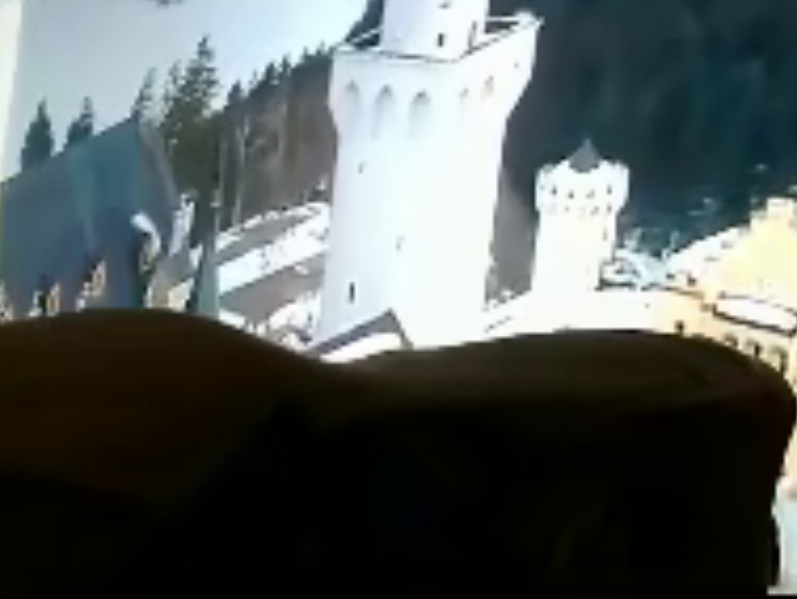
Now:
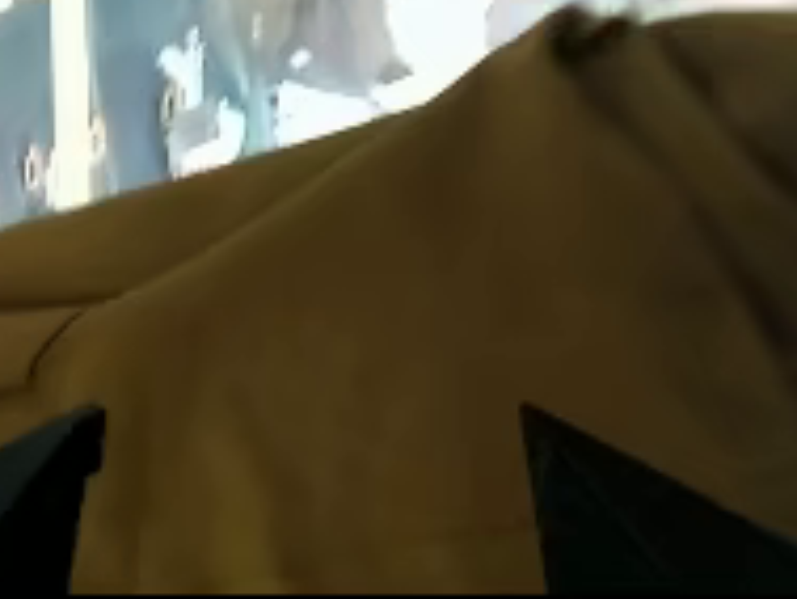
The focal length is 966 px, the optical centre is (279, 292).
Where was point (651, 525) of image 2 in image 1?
on the gripper
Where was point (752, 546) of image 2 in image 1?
on the gripper
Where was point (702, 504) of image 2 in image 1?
on the gripper
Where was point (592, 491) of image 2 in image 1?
on the gripper
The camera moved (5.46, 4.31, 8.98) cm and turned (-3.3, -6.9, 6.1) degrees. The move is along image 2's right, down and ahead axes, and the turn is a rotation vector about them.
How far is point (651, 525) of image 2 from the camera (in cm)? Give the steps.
Same point in image 1: it moves with the camera, so can't triangulate
Depth ≈ 12.0 cm
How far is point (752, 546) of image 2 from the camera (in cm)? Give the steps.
Same point in image 1: it moves with the camera, so can't triangulate
Depth ≈ 11.4 cm
